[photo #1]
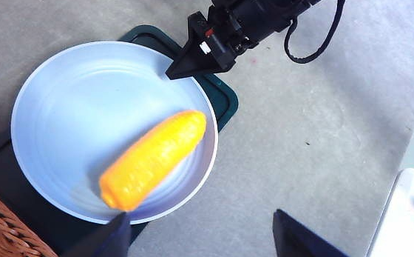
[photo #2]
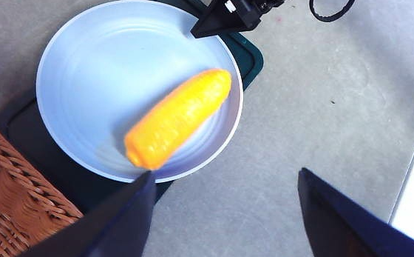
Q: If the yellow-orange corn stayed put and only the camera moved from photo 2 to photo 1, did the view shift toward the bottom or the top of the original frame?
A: the top
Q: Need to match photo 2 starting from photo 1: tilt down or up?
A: down
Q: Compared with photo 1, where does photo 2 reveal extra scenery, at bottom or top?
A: bottom
